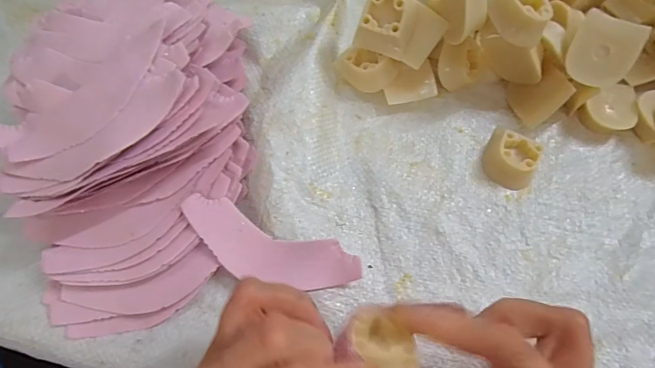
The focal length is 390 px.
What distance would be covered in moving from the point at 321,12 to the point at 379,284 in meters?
0.221

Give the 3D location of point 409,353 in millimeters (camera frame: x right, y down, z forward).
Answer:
(35, 73, 171)

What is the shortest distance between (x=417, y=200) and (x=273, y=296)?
14.6cm

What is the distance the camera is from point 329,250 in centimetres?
25.0

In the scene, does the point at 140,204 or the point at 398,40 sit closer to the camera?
the point at 140,204

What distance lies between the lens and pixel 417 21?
0.281m

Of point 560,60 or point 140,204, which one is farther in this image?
point 560,60

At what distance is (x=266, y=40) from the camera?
315mm

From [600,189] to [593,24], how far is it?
4.52 inches

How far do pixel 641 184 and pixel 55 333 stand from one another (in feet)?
1.348

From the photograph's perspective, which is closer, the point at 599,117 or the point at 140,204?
the point at 140,204

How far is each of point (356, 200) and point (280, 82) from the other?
102mm

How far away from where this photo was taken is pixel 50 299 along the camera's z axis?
9.59 inches

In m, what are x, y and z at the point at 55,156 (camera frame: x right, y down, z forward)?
(-0.154, -0.016, 0.223)

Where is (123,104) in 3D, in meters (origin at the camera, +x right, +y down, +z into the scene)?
(-0.115, -0.045, 0.223)

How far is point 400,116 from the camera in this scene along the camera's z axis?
30.7 centimetres

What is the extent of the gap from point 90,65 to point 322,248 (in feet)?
0.595

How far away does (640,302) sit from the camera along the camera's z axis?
25.6 cm

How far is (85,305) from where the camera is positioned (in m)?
0.242

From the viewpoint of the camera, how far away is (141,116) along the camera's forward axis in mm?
219

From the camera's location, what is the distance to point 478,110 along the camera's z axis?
0.308 meters
